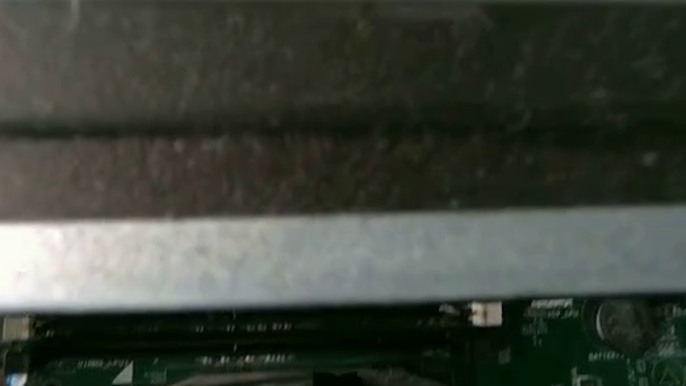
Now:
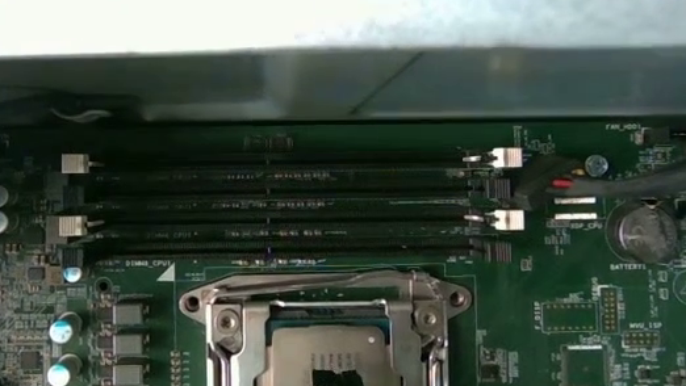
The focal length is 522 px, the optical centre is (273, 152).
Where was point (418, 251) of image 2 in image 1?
[393, 345]
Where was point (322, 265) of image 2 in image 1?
[292, 362]
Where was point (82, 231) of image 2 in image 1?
[29, 333]
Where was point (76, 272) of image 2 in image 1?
[21, 377]
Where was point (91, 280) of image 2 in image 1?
[38, 383]
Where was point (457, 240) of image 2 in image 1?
[434, 333]
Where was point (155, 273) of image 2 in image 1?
[110, 375]
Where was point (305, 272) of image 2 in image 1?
[274, 370]
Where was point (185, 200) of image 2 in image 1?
hidden
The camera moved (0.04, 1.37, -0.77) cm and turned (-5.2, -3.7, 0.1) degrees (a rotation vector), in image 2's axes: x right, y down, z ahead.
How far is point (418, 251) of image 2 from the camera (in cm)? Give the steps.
In image 1: (393, 345)
Lens distortion: small
Without the rotation = (393, 345) rotated by (5.2, 3.7, -0.1) degrees = (425, 295)
Parallax in y = 295 - 251 = 44 px
Pixels from centre = 295 - 152 = 143 px
Depth = (focal length · move down - pixels from centre · move ahead) / parallax = (522 · 1.37 - 143 · (-0.77)) / 44 = (715.14 - (-110.11)) / 44 = 825.25 / 44 = 18.8 cm
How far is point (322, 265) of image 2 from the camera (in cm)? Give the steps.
In image 1: (292, 362)
Lens distortion: small
Without the rotation = (292, 362) rotated by (5.2, 3.7, -0.1) degrees = (325, 309)
Parallax in y = 309 - 265 = 44 px
Pixels from centre = 309 - 152 = 157 px
Depth = (focal length · move down - pixels from centre · move ahead) / parallax = (522 · 1.37 - 157 · (-0.77)) / 44 = (715.14 - (-120.89)) / 44 = 836.03 / 44 = 19.0 cm
